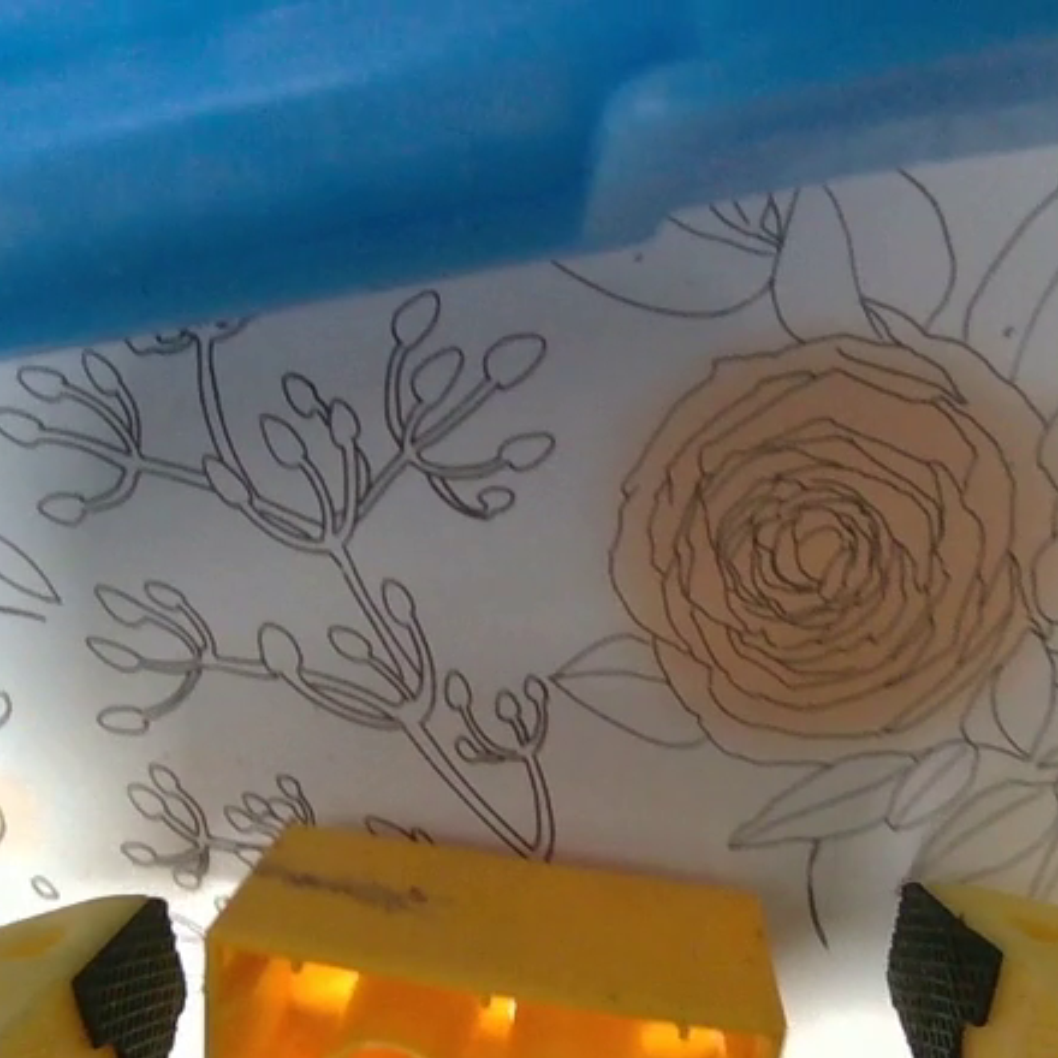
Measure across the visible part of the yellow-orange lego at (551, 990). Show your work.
Physical size: about 4.9 cm
Edge pixels: (207, 990), (775, 990)
Size in pixels = 775 - 207 = 568 px
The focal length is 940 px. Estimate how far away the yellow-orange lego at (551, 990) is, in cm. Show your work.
Depth = focal length * physical size / size in pixels = 940 * 4.9 / 568 = 8.1 cm
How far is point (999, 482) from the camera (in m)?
0.084
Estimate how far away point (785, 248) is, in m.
0.081
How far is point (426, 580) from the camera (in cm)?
9.2
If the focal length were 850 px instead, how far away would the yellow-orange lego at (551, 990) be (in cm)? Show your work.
Depth = focal length * physical size / size in pixels = 850 * 4.9 / 568 = 7.3 cm
